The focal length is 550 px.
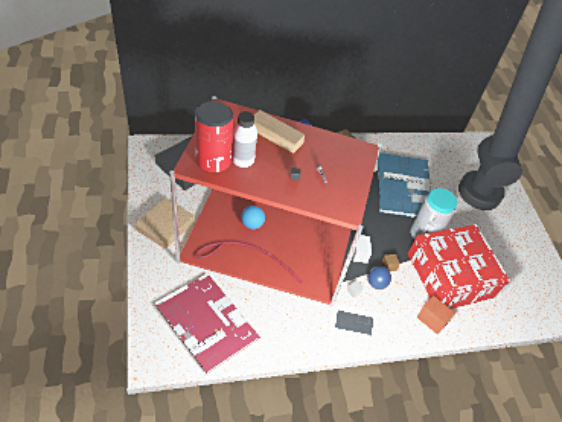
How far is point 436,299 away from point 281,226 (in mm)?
415

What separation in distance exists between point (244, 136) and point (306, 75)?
26.98 inches

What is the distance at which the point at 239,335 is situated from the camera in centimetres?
115.8

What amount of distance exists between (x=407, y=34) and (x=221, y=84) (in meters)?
0.551

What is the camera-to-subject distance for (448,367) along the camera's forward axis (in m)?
2.193

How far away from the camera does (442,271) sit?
4.055 ft

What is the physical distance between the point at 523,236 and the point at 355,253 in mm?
501

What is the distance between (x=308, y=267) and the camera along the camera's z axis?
1286 millimetres

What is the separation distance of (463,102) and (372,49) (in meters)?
0.420

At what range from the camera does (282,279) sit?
1257 millimetres

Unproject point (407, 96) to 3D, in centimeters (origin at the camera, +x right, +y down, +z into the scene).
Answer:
(40.7, -36.6, 175.1)

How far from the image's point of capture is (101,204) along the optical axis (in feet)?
8.329

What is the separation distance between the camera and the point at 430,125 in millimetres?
1868

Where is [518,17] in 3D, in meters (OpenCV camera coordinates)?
(0.691, -0.562, 1.574)

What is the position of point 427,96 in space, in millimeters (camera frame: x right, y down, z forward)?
(475, -369, 1763)

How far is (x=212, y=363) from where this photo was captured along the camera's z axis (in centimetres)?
111.3

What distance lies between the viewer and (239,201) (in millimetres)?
1391
